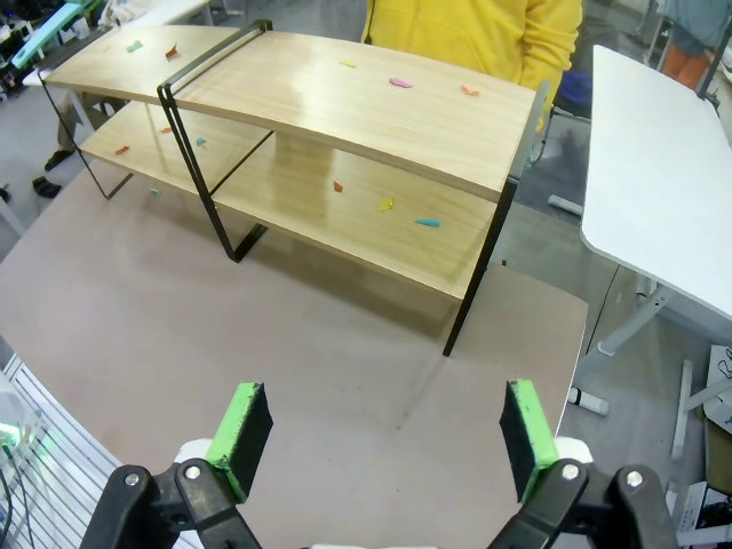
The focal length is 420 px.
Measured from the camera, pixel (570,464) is 85 millimeters away.
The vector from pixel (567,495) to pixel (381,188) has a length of 571 millimeters.
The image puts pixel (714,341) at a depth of 1360 millimeters.
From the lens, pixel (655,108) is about 989 millimeters away.
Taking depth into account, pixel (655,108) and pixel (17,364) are 1771 millimeters apart.
